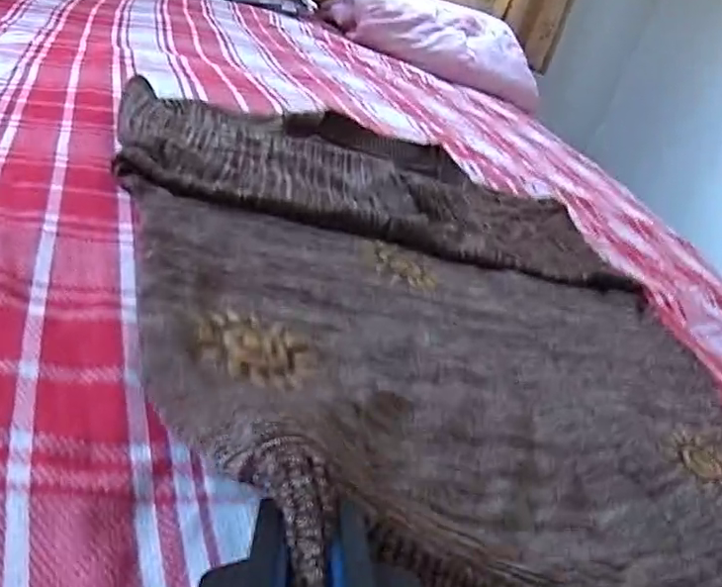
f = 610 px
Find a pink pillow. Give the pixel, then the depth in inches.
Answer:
(x=441, y=33), 60.1 inches
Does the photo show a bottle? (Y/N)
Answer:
N
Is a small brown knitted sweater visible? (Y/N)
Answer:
Y
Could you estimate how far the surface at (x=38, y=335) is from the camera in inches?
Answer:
Approx. 8.4 inches
